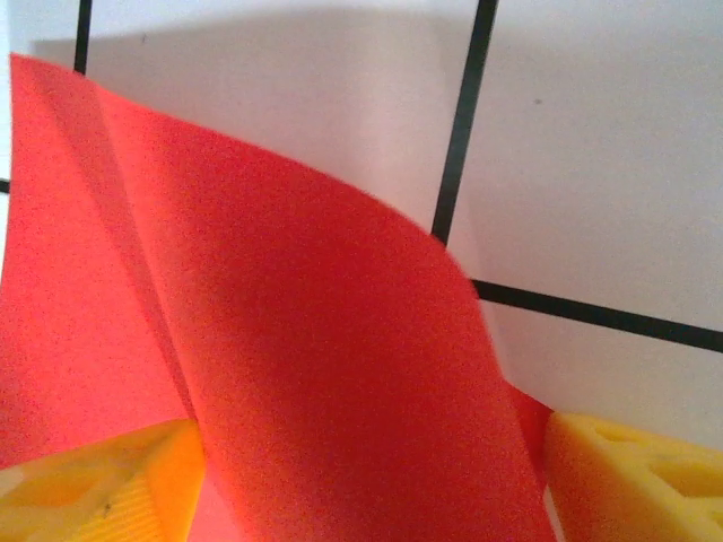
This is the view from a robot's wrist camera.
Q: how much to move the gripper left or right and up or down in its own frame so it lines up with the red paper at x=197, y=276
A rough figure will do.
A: 4 cm to the left; 3 cm up
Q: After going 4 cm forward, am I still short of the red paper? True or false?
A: false
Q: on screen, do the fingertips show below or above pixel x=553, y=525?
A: above
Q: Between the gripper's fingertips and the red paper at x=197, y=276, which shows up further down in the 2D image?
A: the gripper's fingertips
